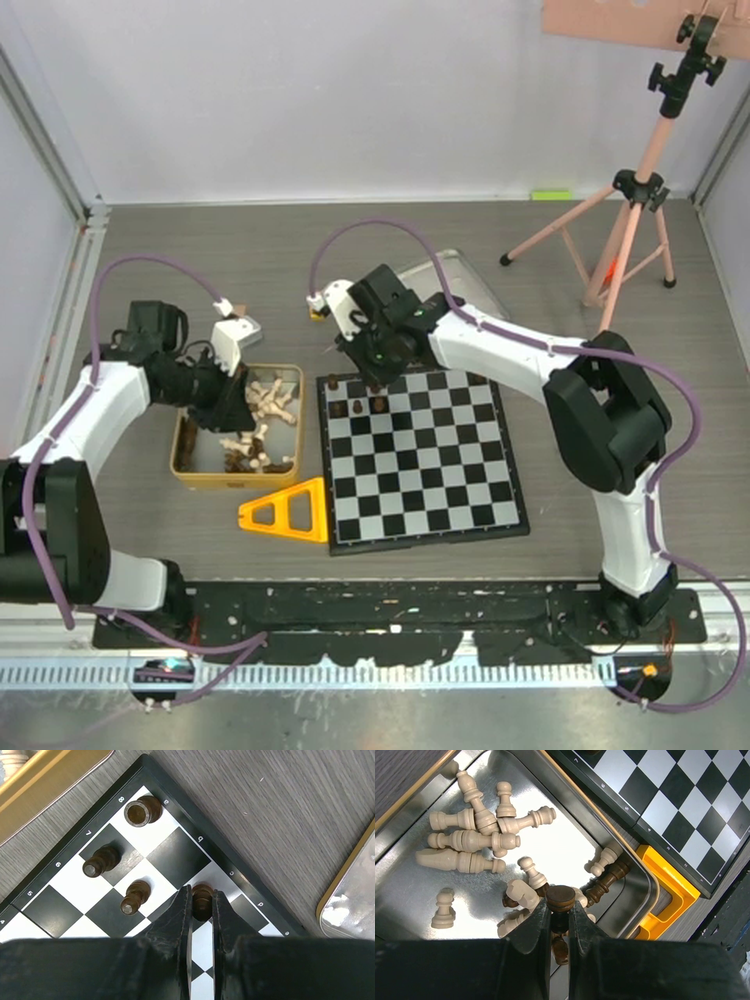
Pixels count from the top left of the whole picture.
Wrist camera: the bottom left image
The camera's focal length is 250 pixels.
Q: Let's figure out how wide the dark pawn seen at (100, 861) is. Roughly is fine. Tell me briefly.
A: The dark pawn seen at (100, 861): about 15 millimetres.
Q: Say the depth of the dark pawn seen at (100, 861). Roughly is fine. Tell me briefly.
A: About 148 millimetres from the camera.
